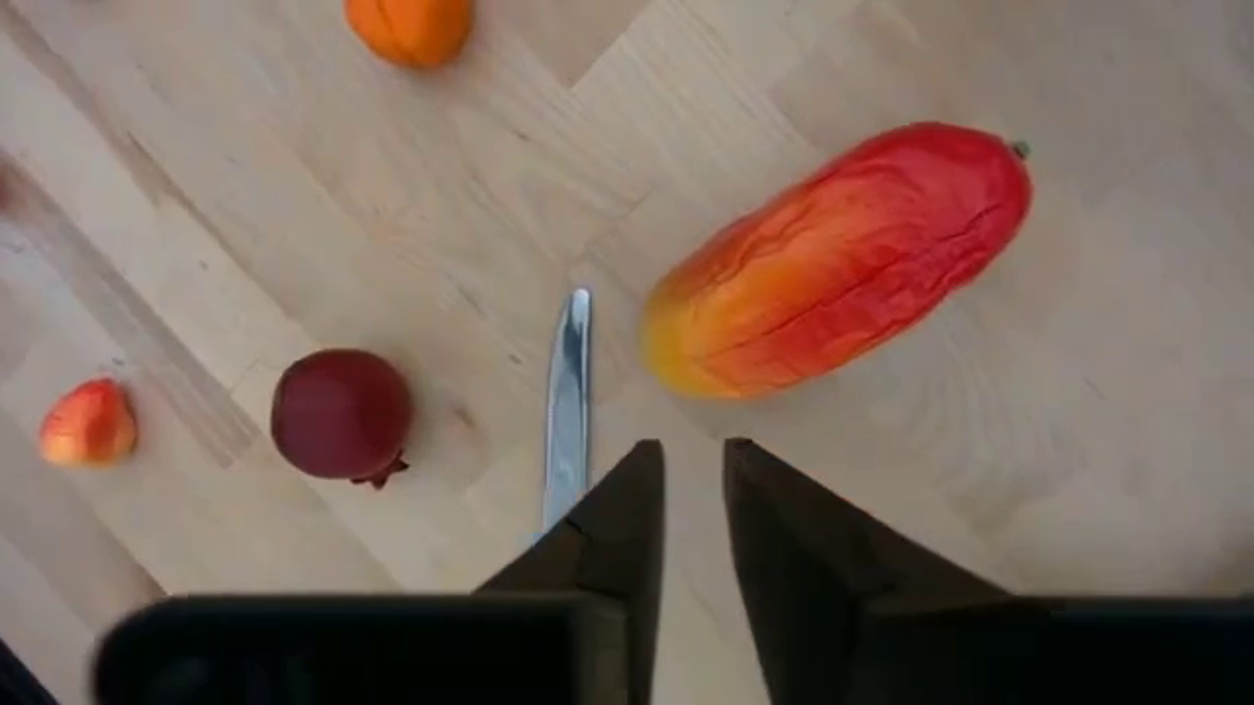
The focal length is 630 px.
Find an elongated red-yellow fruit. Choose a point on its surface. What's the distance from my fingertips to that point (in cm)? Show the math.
Where the fingertips would meet: pixel (691, 462), depth ≈ 10.9 cm
Elongated red-yellow fruit: pixel (839, 257), depth ≈ 16.5 cm
Ahead = object depth - fingertip depth = 16.5 - 10.9 = 5.6 cm
Right of the fingertips ≈ 4.4 cm
Down from the fingertips ≈ -4.4 cm
Total distance = √(ahead² + right² + down²) = √(5.6² + 4.4² + (-4.4)²) = 8.4 cm
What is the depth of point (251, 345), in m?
0.259
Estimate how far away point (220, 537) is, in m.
0.274
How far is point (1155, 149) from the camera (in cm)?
19.5
